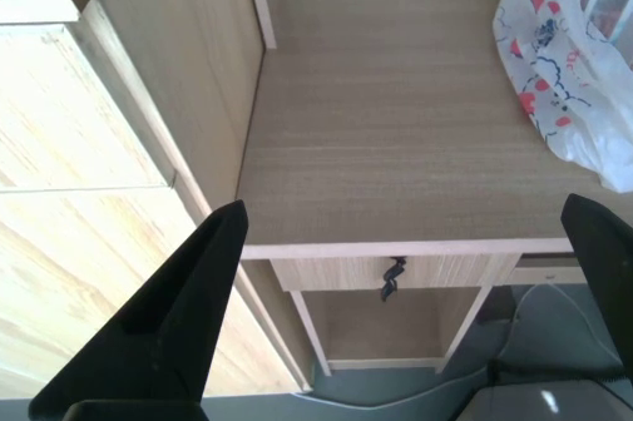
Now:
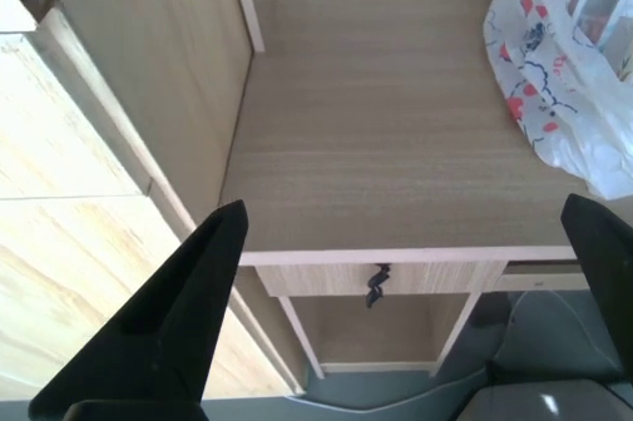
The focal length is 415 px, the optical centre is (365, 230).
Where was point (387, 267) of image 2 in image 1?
[403, 260]
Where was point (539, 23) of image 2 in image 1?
[550, 19]
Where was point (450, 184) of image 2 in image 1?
[464, 178]
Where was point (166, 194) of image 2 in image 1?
[188, 187]
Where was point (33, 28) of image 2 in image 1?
[75, 18]
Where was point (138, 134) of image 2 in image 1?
[165, 126]
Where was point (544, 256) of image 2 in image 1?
[557, 248]
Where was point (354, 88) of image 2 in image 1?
[366, 84]
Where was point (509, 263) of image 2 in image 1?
[523, 256]
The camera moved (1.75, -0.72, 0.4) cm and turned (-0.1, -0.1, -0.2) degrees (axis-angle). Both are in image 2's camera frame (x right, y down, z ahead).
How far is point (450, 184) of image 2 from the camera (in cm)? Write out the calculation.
Match in image 1: (464, 178)
Lens distortion: small
Corrected for the turn = (464, 178) rotated by (0.1, 0.1, 0.2) degrees = (465, 178)
Parallax in x = 465 − 450 = 15 px
Pixels from centre = 465 − 365 = 100 px
Depth = (focal length × move right − pixels from centre × move ahead) ÷ parallax = (415 × 1.75 − 100 × 0.4) ÷ 15 = (726.25 − 40) ÷ 15 = 686.25 ÷ 15 = 45.8 cm
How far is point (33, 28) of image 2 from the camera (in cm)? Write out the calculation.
Match in image 1: (75, 18)
Lens distortion: small
Corrected for the turn = (75, 18) rotated by (0.1, 0.1, 0.2) degrees = (77, 16)
Parallax in x = 77 − 33 = 44 px
Pixels from centre = 77 − 365 = -288 px
Depth = (focal length × move right − pixels from centre × move ahead) ÷ parallax = (415 × 1.75 − (-288) × 0.4) ÷ 44 = (726.25 − (-115.2)) ÷ 44 = 841.45 ÷ 44 = 19.1 cm
